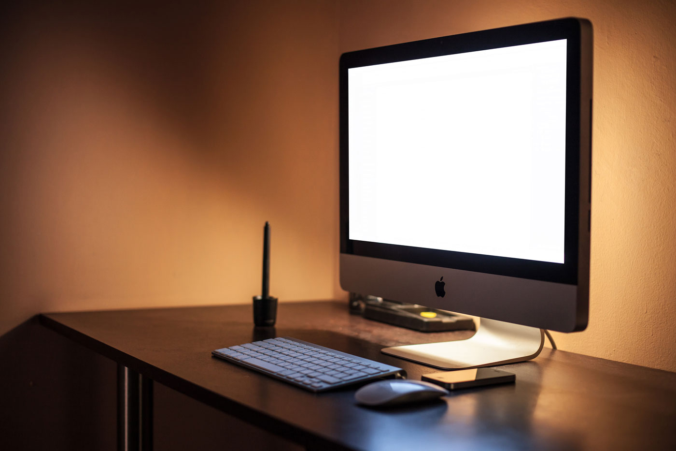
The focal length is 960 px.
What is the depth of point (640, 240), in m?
1.344
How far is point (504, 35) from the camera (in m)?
1.248
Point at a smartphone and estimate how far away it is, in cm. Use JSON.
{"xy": [469, 378], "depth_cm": 116.7}
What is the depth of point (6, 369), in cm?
161.0
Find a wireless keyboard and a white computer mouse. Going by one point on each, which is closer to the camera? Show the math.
Wireless keyboard: at (305, 363), depth: about 120.8 cm
White computer mouse: at (397, 392), depth: about 106.4 cm
Compare the depths: 106.4 < 120.8
Answer: white computer mouse
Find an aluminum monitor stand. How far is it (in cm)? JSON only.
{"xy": [478, 346], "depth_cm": 137.2}
